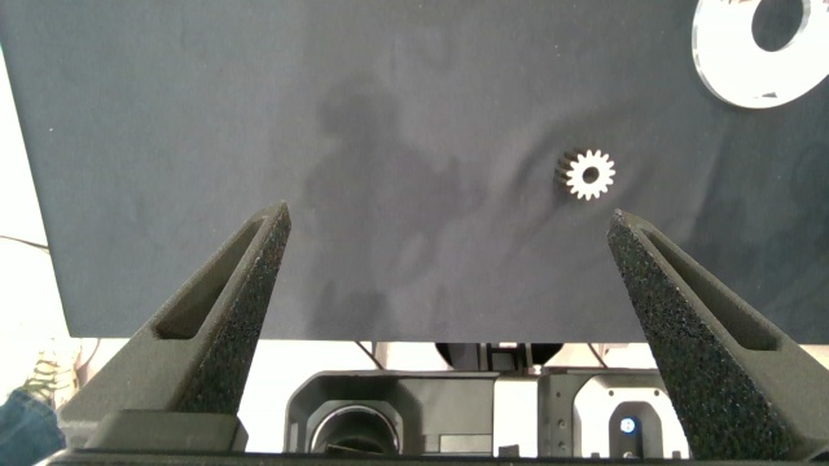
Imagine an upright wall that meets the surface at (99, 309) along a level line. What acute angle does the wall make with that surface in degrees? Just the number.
90
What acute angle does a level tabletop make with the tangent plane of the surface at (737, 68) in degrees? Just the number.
2
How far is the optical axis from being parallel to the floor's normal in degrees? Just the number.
20
